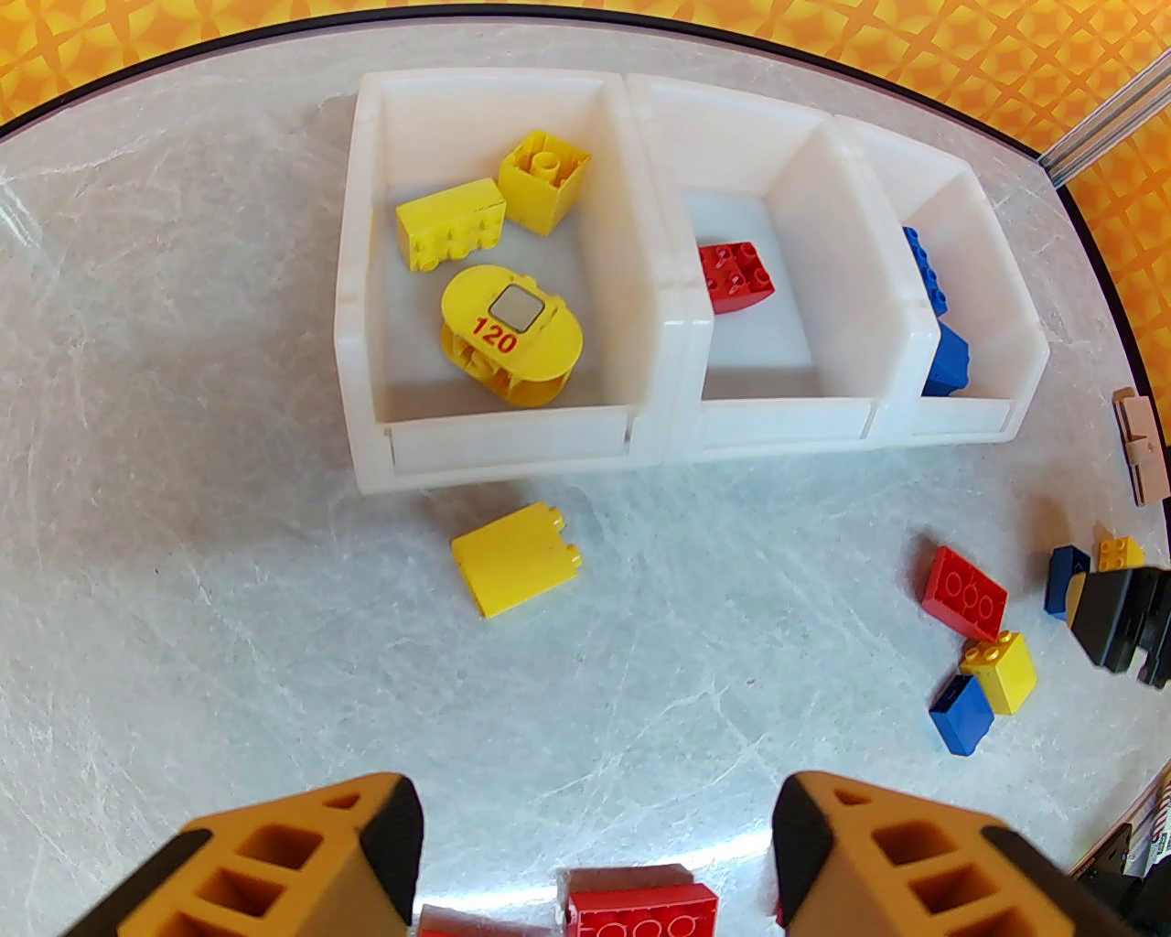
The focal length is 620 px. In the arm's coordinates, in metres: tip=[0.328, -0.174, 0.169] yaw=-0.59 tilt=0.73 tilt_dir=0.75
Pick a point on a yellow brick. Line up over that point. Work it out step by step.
Yellow brick: at (517, 559)
Spot straight below the gripper: (475, 691)
Offset right in the picture ≈ 0.014 m
Offset up in the picture ≈ 0.051 m
Picture right, in the arm's axes = (cos(yaw), sin(yaw)) = (cos(-0.59), sin(-0.59)) = (0.831, -0.556)
Picture up, in the arm's axes = (-sin(yaw), cos(yaw)) = (0.556, 0.831)
Move = offset right · picture right + offset up · picture up = 0.014 · (0.831, -0.556) + 0.051 · (0.556, 0.831) = (0.040, 0.035) m
Goal = tip + move = (0.328, -0.174) + (0.040, 0.035) = (0.368, -0.139) m
Length of the move = √(0.040² + 0.035²) = 0.053 m
Lined up before the move (within 0.02 m)? 0.053 ≥ 0.02, so no
